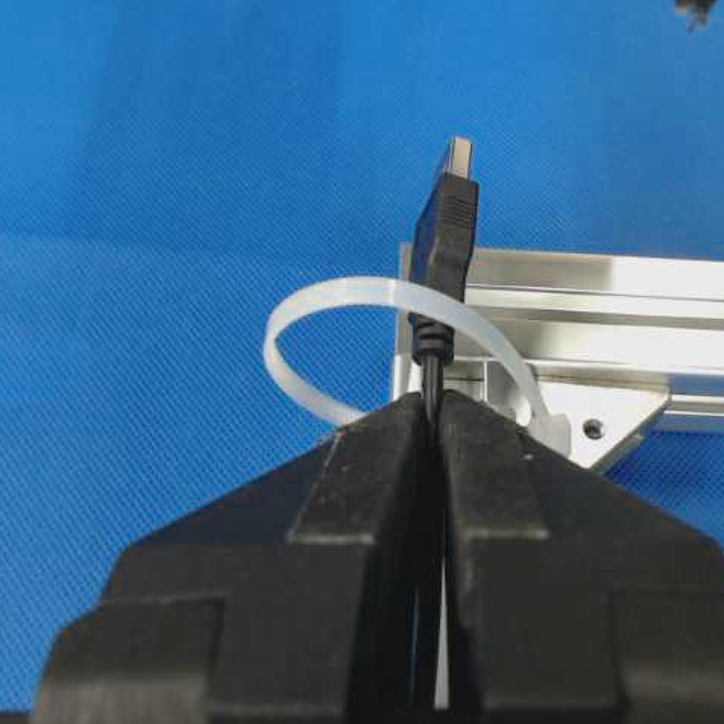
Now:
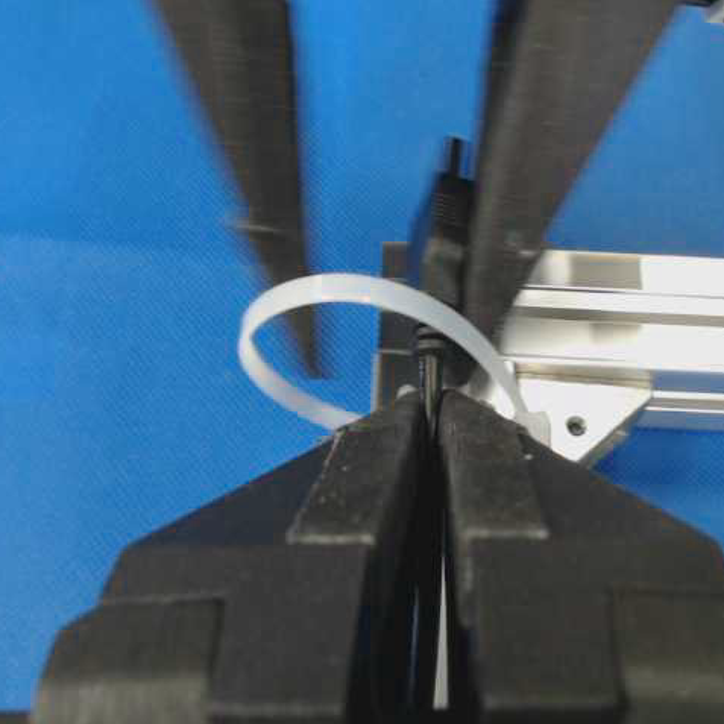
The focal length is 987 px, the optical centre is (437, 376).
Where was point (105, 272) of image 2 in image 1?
[122, 272]
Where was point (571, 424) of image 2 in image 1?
[588, 427]
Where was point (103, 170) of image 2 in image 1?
[120, 170]
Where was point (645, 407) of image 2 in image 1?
[664, 411]
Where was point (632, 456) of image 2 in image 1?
[647, 459]
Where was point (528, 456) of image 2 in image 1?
on the gripper
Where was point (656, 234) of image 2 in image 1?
[671, 237]
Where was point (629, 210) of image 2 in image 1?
[644, 212]
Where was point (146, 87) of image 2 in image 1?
[162, 87]
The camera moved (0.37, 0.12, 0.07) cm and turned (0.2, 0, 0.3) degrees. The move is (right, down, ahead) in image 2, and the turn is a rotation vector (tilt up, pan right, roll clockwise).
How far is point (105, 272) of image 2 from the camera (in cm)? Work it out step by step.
In image 1: (122, 272)
Lens distortion: small
Without the rotation = (122, 272) rotated by (-0.2, 0, -0.3) degrees = (122, 277)
Shift in x = 122 − 105 = 17 px
Pixels from centre = 122 − 437 = -315 px
Depth = (focal length × move right − pixels from centre × move ahead) / shift = (987 × 0.37 − (-315) × 0.07) / 17 = (365.19 − (-22.05)) / 17 = 387.24 / 17 = 22.8 cm
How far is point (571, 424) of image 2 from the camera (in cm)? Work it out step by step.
In image 1: (588, 427)
Lens distortion: small
Without the rotation = (588, 427) rotated by (-0.2, 0, -0.3) degrees = (588, 430)
Shift in x = 588 − 571 = 17 px
Pixels from centre = 588 − 437 = 151 px
Depth = (focal length × move right − pixels from centre × move ahead) / shift = (987 × 0.37 − 151 × 0.07) / 17 = (365.19 − 10.57) / 17 = 354.62 / 17 = 20.9 cm
